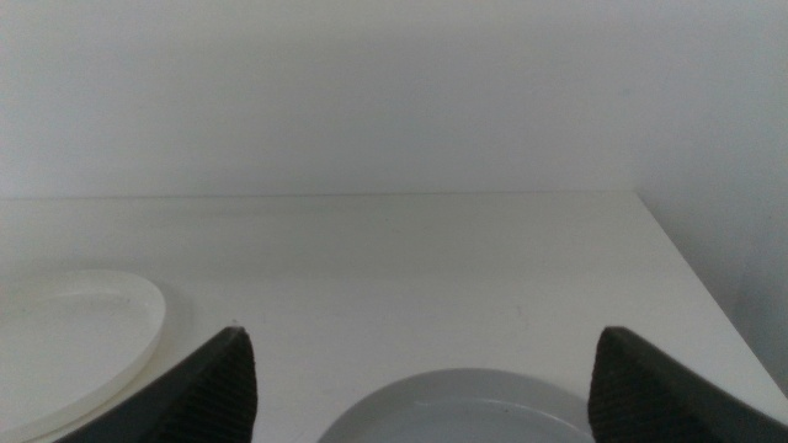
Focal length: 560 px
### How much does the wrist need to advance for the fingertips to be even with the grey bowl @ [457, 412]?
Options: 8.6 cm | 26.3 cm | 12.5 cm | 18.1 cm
18.1 cm

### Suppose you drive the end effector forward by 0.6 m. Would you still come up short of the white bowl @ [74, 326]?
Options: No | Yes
No

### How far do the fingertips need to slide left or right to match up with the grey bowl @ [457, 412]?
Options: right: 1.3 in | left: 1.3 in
right: 1.3 in

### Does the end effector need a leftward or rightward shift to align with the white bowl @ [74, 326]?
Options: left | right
left

